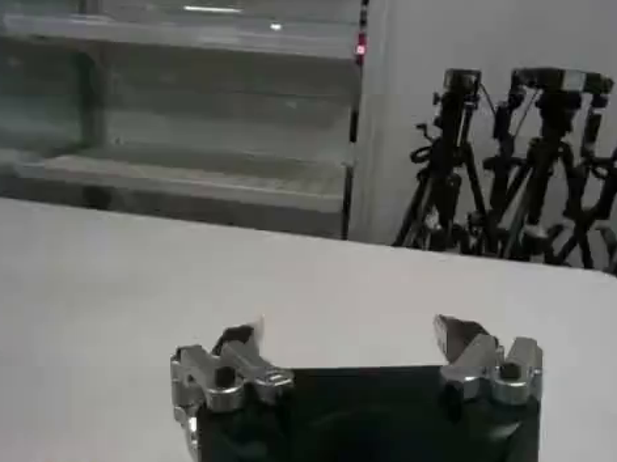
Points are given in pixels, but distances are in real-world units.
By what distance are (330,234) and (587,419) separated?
1.173 metres

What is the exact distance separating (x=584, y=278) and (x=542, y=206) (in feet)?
2.358

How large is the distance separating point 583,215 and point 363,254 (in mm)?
941

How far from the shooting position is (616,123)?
1370 millimetres

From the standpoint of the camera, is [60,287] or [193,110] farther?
[193,110]

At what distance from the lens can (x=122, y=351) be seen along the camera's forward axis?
371 mm

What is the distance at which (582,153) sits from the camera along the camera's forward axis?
3.778 ft

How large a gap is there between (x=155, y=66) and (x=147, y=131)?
0.707 ft

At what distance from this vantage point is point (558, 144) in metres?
1.077

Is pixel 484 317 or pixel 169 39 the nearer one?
pixel 484 317

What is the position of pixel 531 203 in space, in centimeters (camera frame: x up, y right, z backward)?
(7.5, 60.5, -113.3)

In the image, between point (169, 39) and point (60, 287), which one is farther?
point (169, 39)

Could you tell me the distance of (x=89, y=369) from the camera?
348mm

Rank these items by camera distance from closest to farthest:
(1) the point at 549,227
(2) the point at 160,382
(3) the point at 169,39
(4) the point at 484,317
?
1. (2) the point at 160,382
2. (4) the point at 484,317
3. (3) the point at 169,39
4. (1) the point at 549,227

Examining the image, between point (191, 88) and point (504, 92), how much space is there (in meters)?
1.039

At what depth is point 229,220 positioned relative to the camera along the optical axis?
152.0 cm

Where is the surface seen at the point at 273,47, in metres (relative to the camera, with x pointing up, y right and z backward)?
(0.427, -0.081, -1.027)

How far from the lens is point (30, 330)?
39.5 cm

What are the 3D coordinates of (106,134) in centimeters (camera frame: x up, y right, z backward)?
(33.3, -69.3, -155.6)

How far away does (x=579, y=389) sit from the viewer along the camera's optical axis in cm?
34.4

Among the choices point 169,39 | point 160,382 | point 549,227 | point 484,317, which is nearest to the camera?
point 160,382

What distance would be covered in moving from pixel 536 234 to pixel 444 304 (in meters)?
0.855

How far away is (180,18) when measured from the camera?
4.612ft
